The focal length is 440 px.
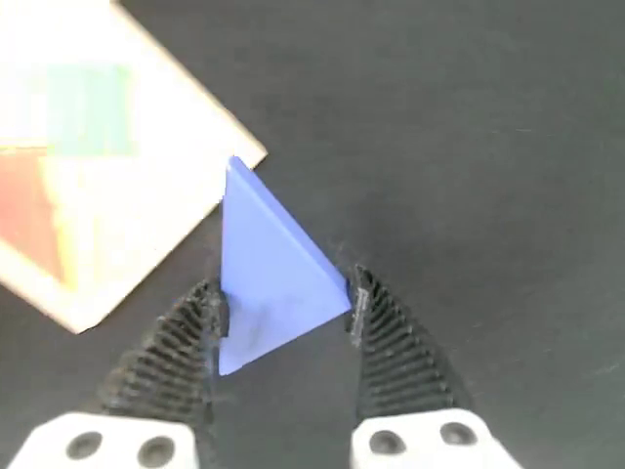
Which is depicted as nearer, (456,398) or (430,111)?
(456,398)

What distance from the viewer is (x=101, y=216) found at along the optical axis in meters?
0.200

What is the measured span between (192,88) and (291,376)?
0.156m

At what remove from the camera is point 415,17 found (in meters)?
0.195

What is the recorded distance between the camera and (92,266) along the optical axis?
20.6cm

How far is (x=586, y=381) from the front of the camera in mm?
278

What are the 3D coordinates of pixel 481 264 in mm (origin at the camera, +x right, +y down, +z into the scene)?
(94, 20, 239)

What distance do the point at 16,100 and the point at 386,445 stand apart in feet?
0.620

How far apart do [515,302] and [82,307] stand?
0.226 m

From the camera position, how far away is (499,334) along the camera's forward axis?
0.255 metres

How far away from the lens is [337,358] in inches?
9.56

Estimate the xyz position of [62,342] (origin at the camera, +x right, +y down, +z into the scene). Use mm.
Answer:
(-119, 56, 218)

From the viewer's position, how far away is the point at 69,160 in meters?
0.191

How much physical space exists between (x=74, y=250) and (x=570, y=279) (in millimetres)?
260

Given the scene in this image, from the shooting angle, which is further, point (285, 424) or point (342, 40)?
point (285, 424)

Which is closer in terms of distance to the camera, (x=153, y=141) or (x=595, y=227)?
(x=153, y=141)

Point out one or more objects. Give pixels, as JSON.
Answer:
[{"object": "blue triangle", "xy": [269, 264]}]

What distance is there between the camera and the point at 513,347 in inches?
10.22
